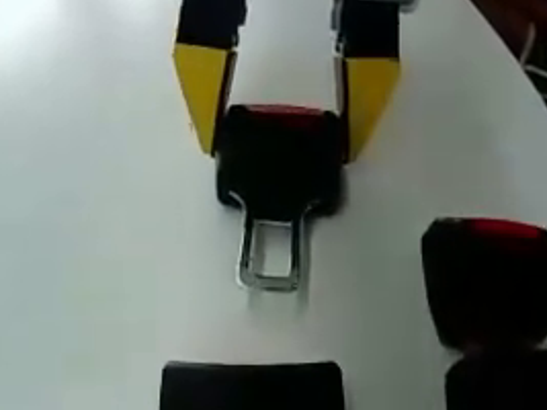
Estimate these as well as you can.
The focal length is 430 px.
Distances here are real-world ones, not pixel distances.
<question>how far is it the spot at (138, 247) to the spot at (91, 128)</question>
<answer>They're about 8.4 cm apart.</answer>
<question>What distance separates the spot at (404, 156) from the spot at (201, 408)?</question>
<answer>Roughly 15.4 cm.</answer>
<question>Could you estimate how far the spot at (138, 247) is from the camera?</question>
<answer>Roughly 16.4 cm from the viewpoint.</answer>
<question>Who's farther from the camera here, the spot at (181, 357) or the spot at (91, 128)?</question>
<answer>That would be the spot at (91, 128).</answer>
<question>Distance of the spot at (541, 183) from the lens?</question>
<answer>Looks like 20.5 cm.</answer>
